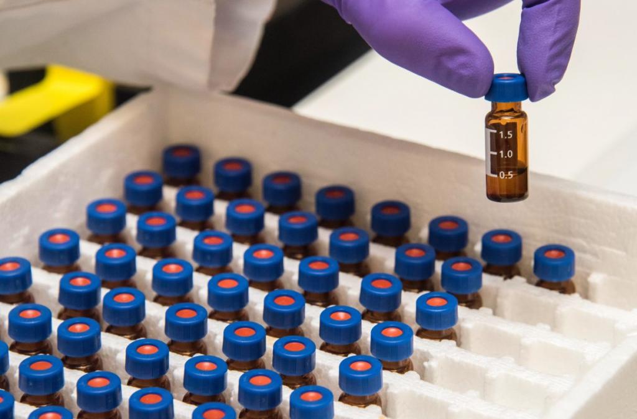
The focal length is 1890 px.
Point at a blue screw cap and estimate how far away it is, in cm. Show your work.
Location: (99, 391)
Endpoints: (77, 396), (121, 386)
Apparent size = √((121 − 77)² + (396 − 386)²) = 45 px
True size ≈ 1.1 cm
Distance from the camera = focal length × true size ÷ apparent size = 1890 × 1.1 ÷ 45 = 46.2 cm
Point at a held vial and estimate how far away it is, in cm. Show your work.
Location: (506, 139)
Endpoints: (506, 73), (506, 202)
Apparent size = 202 − 73 = 129 px
True size ≈ 3.4 cm
Distance from the camera = focal length × true size ÷ apparent size = 1890 × 3.4 ÷ 129 = 49.8 cm
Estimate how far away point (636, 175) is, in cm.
59.2
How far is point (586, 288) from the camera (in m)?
0.533
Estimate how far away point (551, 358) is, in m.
0.499
